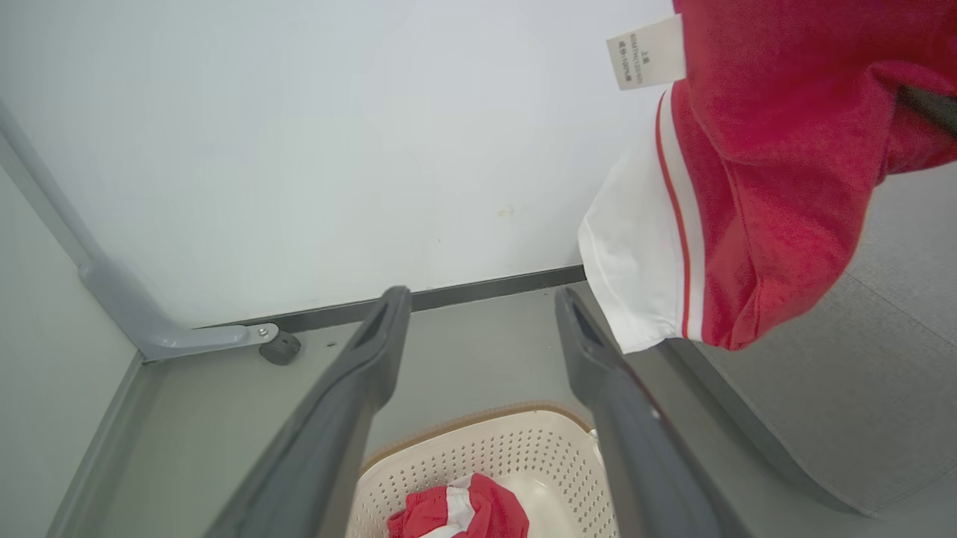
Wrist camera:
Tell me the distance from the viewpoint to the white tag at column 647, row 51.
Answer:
Approximately 158 millimeters.
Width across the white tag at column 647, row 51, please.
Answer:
Probably around 30 millimeters.
